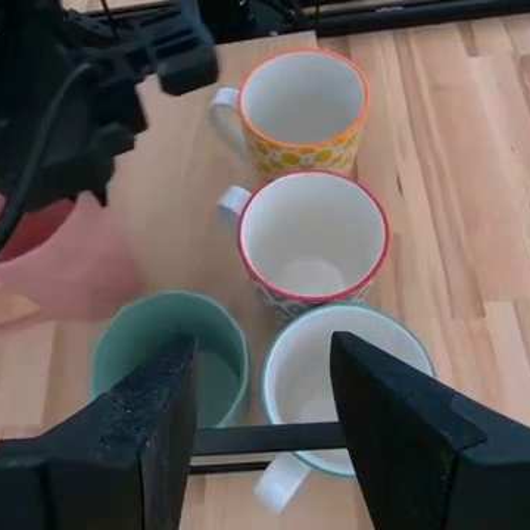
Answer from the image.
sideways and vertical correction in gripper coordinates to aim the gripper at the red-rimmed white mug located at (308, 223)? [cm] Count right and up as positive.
(+4.7, -3.0)

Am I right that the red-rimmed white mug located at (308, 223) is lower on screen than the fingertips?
no

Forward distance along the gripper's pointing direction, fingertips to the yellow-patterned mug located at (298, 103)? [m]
0.272

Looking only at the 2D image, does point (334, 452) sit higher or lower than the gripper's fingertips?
lower

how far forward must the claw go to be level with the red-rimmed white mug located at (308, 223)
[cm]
21.8

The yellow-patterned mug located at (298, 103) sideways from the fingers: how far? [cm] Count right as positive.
+4.4

